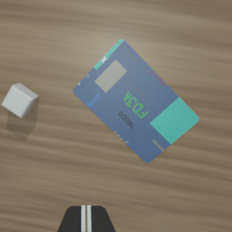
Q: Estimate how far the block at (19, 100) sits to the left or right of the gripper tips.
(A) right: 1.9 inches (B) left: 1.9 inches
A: B
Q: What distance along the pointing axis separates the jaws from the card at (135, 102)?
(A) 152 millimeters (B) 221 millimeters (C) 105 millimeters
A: C
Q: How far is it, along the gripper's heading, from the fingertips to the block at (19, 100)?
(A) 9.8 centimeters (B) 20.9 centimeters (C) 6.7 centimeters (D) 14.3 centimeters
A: A
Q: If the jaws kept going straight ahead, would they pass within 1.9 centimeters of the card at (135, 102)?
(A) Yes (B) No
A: B
